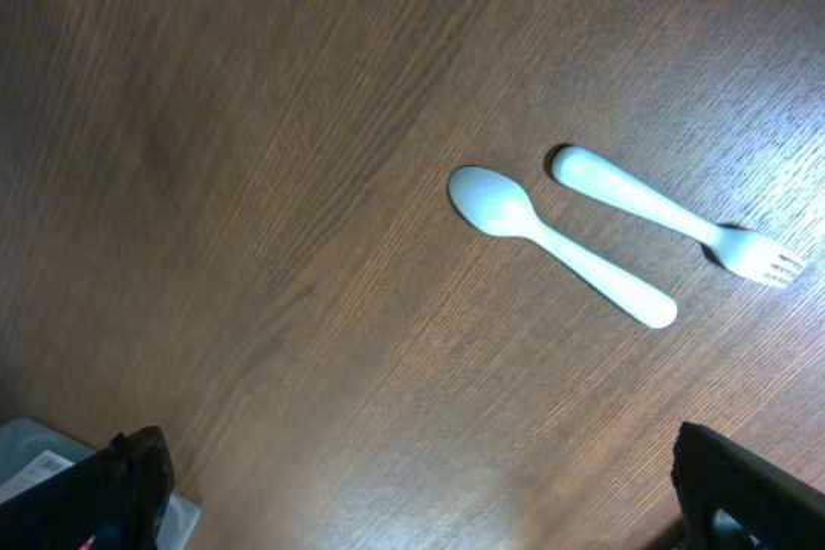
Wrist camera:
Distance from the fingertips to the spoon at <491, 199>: 20.8 centimetres.
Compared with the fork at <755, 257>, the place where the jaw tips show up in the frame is lower.
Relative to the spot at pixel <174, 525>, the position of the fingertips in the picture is higher.
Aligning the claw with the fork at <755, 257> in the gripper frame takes 19.4 centimetres right and 3.6 centimetres down.
